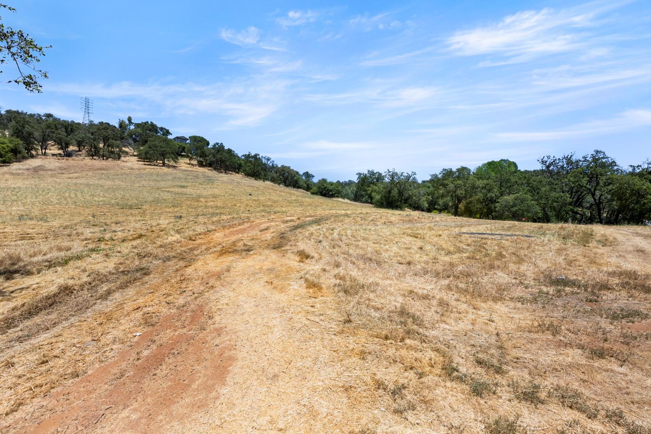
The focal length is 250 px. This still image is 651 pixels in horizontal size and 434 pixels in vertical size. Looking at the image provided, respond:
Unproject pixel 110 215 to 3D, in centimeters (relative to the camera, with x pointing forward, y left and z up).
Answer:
(2184, 1865, 17)

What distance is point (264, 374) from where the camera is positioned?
4969 mm

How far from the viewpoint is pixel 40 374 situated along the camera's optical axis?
483cm

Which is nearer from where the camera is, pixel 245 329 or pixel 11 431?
pixel 11 431

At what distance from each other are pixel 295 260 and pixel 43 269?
9.33 metres

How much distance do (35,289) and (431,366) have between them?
1152 centimetres

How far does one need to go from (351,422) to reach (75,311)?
7897 millimetres

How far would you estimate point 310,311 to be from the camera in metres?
7.23

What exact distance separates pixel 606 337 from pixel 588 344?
778 mm

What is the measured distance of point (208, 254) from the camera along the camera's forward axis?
12.5m

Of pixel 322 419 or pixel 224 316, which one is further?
pixel 224 316

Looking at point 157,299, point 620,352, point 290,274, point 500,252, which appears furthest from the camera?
point 500,252

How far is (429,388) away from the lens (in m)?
4.59

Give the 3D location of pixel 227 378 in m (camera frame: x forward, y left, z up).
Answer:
(4.87, 1.89, -3.12)

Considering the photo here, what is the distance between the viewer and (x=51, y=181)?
140 feet

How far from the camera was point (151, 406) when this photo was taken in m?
4.29

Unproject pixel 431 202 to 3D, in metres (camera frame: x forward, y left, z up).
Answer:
(73.94, -31.02, 4.14)

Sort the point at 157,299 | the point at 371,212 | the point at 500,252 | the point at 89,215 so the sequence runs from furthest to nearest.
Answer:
the point at 371,212
the point at 89,215
the point at 500,252
the point at 157,299

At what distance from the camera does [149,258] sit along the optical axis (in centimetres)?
1129

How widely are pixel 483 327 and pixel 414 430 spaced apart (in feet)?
13.4

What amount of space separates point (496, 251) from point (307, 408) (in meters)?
12.6

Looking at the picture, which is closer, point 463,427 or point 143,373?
point 463,427

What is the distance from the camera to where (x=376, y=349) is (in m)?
5.65
